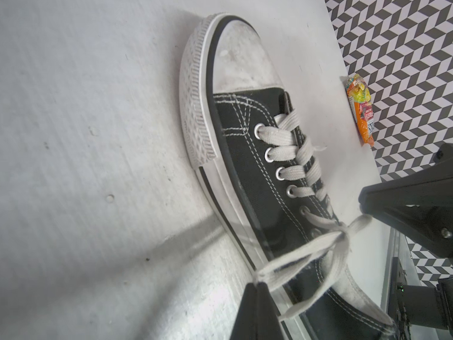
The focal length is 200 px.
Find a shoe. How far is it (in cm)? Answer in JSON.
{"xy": [250, 150], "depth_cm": 12.7}
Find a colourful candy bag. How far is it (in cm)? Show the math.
Location: (356, 87)
Opposite edges: (353, 76), (373, 143)
Size in pixels = √((373 - 353)² + (143 - 76)²) = 70 px
Actual size ≈ 16.4 cm
Distance = focal length × actual size / size in pixels = 200 × 16.4 / 70 = 46.9 cm
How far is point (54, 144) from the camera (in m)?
0.09
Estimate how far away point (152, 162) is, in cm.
11.3
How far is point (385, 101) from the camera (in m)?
0.55
